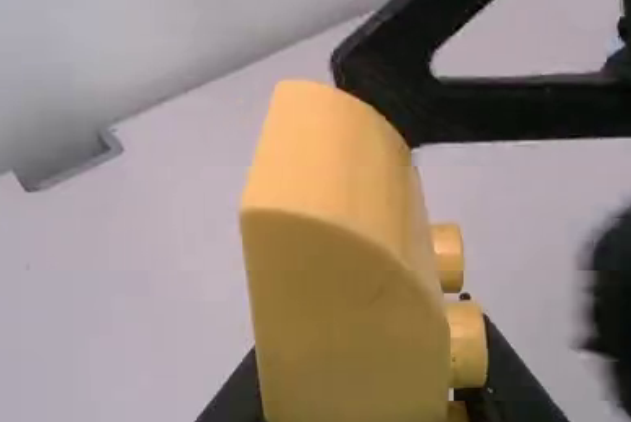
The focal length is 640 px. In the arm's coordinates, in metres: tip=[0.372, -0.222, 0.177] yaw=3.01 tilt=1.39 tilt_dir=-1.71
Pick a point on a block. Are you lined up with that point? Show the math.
Block: at (339, 295)
Where the gripper would land if lowered vertically: (376, 351)
Gap right in the picture: about -0.004 m
Gap up in the picture: about -0.017 m (measured parallel to the ground, though from here the point appears above the landing spot)
Picture right, in the arm's axes = (cos(yaw), sin(yaw)) = (cos(3.01), sin(3.01)) = (-0.991, 0.131)
Picture up, in the arm's axes = (-sin(yaw), cos(yaw)) = (-0.131, -0.991)
Move = gap right * picture right + gap up * picture up = -0.004 * (-0.991, 0.131) + (-0.017) * (-0.131, -0.991) = (0.006, 0.016) m
Target = tip + move = (0.372, -0.222) + (0.006, 0.016) = (0.378, -0.206) m
Length of the move = sqrt(0.006^2 + 0.016^2) = 0.017 m
Lined up (within 0.02 m)? 0.017 < 0.02, so yes
